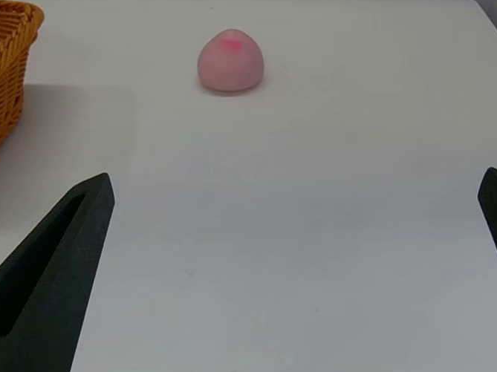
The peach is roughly six centimetres across.
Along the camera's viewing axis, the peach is forty-five centimetres out.
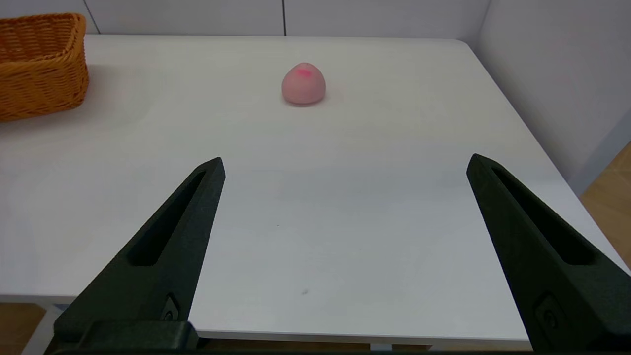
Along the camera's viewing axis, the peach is forty-five centimetres out.
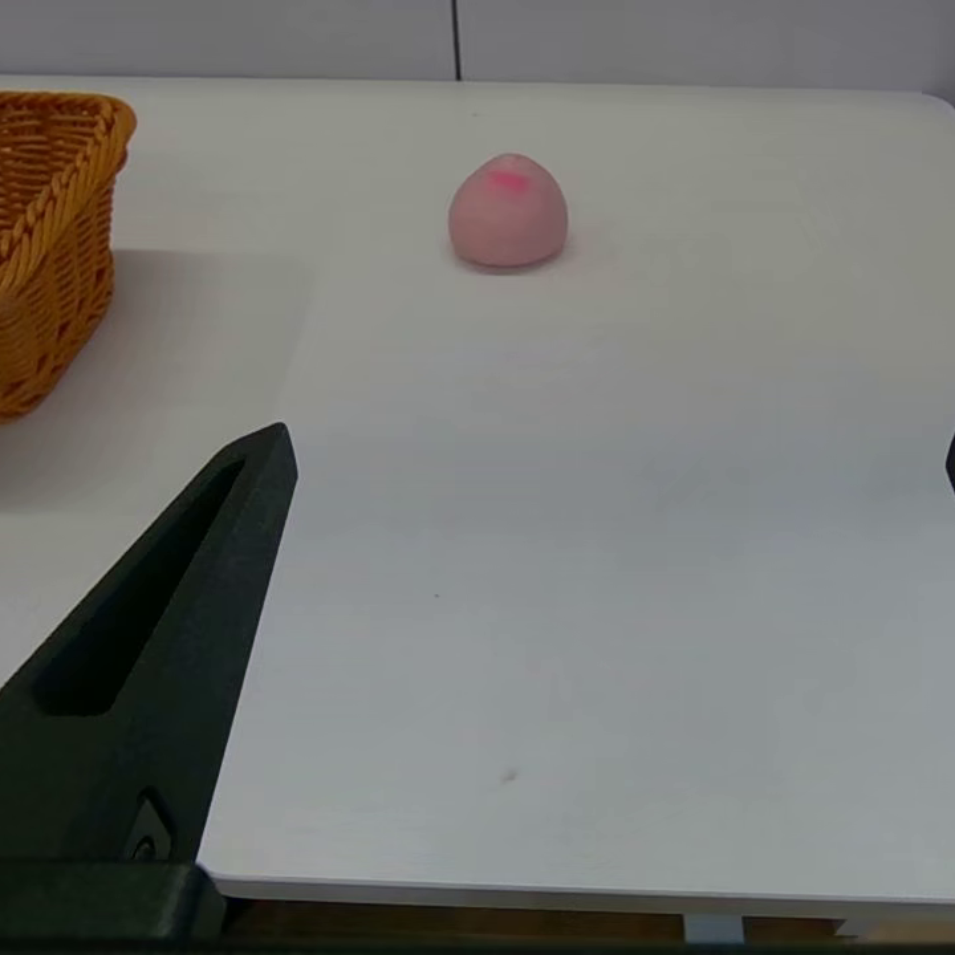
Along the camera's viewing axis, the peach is forty-five centimetres out.
